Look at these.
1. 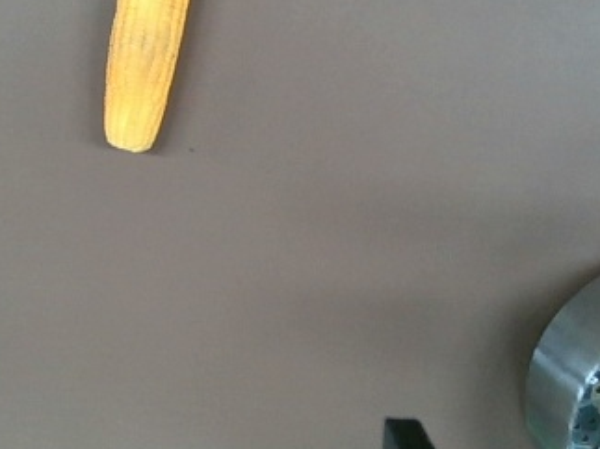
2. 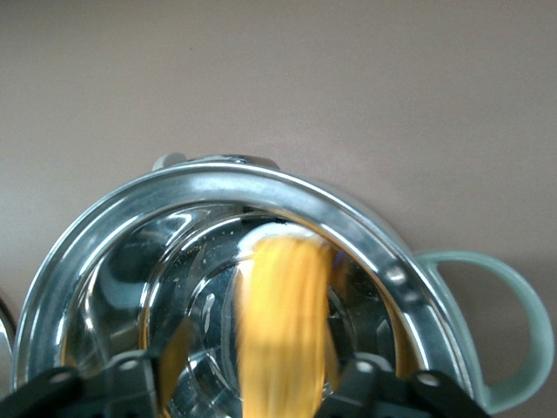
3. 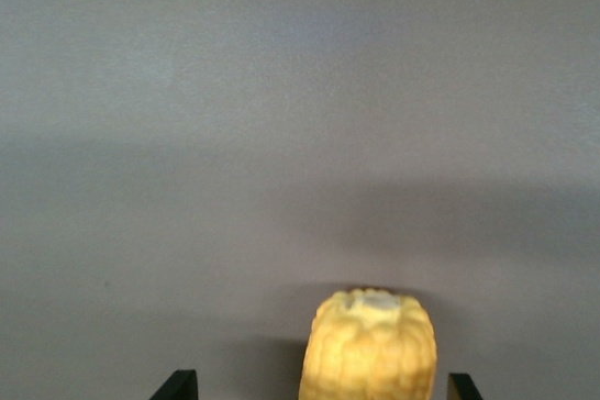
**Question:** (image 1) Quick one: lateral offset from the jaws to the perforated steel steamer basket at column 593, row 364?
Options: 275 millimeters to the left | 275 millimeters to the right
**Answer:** 275 millimeters to the right

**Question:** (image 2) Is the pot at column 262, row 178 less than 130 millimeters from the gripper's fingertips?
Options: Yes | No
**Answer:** Yes

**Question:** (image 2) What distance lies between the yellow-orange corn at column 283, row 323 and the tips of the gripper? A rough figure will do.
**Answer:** 13 millimeters

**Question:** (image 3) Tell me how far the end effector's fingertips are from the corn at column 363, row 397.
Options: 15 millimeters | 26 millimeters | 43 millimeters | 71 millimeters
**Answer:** 26 millimeters

